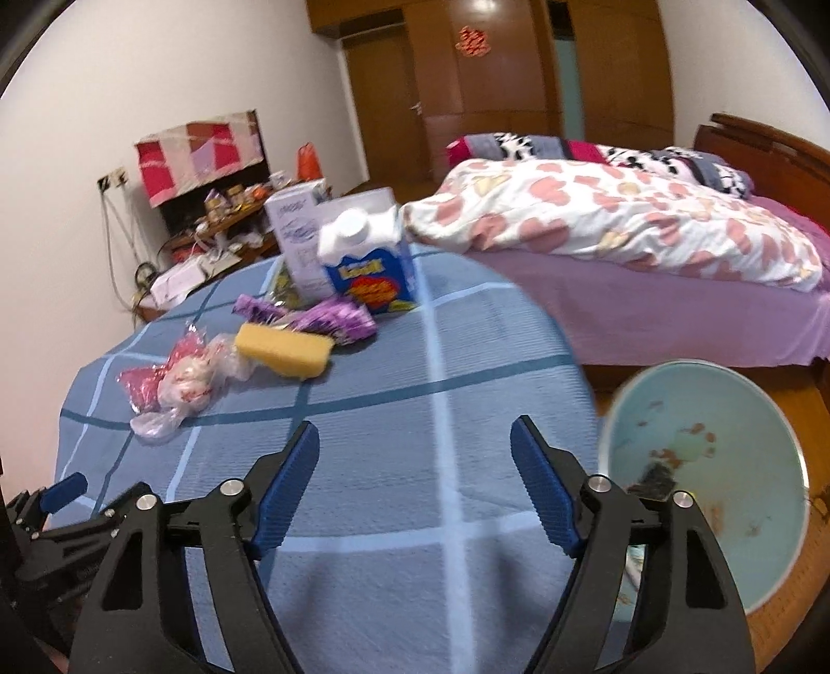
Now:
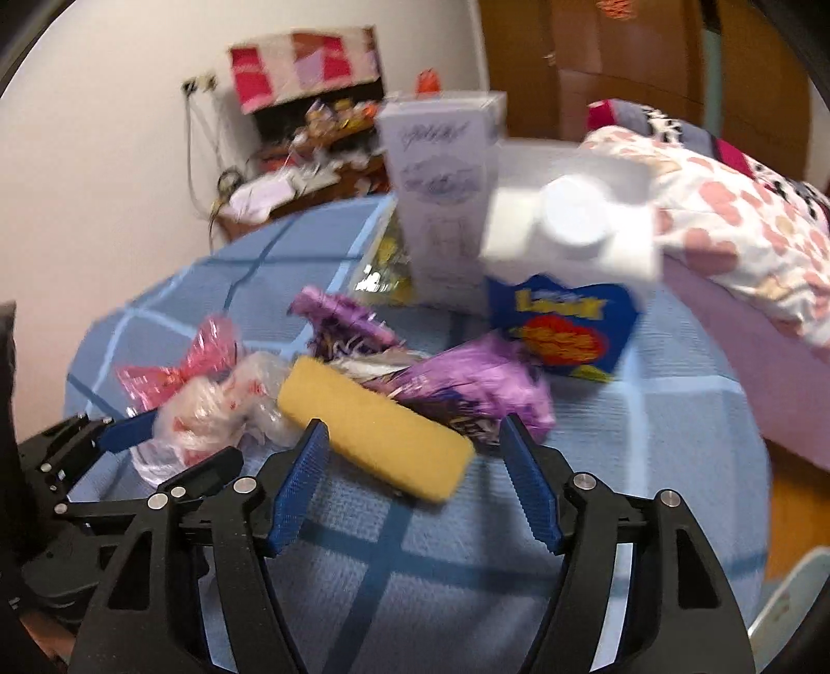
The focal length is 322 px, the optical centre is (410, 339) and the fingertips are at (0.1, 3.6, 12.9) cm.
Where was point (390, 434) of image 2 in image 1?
[290, 341]
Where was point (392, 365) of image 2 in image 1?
[289, 321]
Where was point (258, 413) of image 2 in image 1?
[222, 362]
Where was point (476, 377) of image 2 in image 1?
[327, 310]
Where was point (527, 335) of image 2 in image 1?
[355, 292]
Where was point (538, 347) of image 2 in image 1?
[363, 298]
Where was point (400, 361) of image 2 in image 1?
[292, 317]
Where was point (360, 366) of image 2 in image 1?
[273, 328]
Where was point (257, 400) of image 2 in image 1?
[222, 353]
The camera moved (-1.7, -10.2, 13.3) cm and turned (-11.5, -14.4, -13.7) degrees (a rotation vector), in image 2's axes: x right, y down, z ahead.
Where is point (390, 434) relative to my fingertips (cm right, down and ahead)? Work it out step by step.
In image 1: (290, 341)
Lens distortion: small
With the camera's turn undone = (290, 341) rotated by (11.5, 14.4, 13.7) degrees = (384, 259)
Disparity in y = 259 − 434 = -175 px
Pixels from centre = 259 − 339 = -80 px
Depth = (focal length × move down − pixels from centre × move ahead) / disparity = (322 × (-10.2) − (-80) × 13.3) / (-175) = (-3284.4 − (-1064)) / (-175) = -2220.4 / (-175) = 12.7 cm
Right of the camera ≈ -0.8 cm
Down from the camera ≈ 3.9 cm
Offset = (right, down, depth) − fingertips = (-0.8, 3.9, 12.7) − (0.1, 3.6, 12.9) = (-0.9, 0.3, -0.2) cm
Is that point where the fingertips would close? yes
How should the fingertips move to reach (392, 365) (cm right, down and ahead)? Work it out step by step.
In image 1: (289, 321)
Lens distortion: small
With the camera's turn undone = (289, 321) rotated by (11.5, 14.4, 13.7) degrees = (387, 239)
Disparity in y = 239 − 365 = -126 px
Pixels from centre = 239 − 339 = -100 px
Depth = (focal length × move down − pixels from centre × move ahead) / disparity = (322 × (-10.2) − (-100) × 13.3) / (-126) = (-3284.4 − (-1330)) / (-126) = -1954.4 / (-126) = 15.5 cm
Right of the camera = (x − centre x) × depth / focal length = (392 − 410) × 15.5 / 322 = -0.9 cm
Down from the camera = (y − centre y) × depth / focal length = (365 − 339) × 15.5 / 322 = 1.3 cm
Offset = (right, down, depth) − fingertips = (-0.9, 1.3, 15.5) − (0.1, 3.6, 12.9) = (-1.0, -2.3, 2.6) cm
Is that point where the fingertips would close? no
